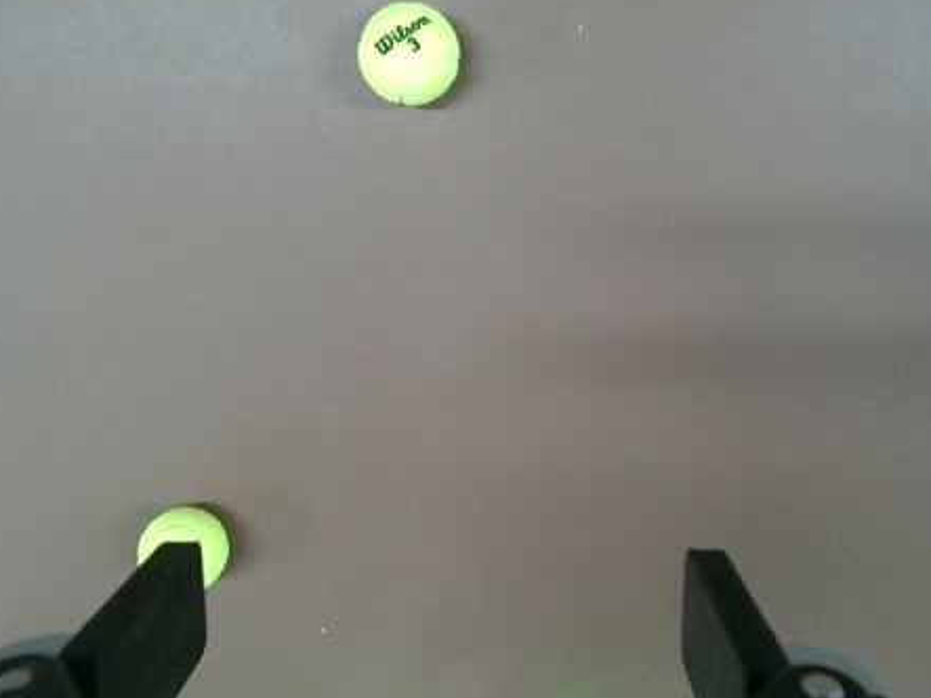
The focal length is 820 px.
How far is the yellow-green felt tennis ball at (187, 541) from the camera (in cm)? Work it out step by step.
Real size ≈ 6.6 cm
Edge pixels: (146, 527), (227, 556)
Size in the image = √((227 - 146)² + (556 - 527)²) = 86 px
Distance = focal length · real size / size in the image = 820 · 6.6 / 86 = 62.9 cm
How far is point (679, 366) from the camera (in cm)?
64.1
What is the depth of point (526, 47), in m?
0.592
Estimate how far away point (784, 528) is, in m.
0.668
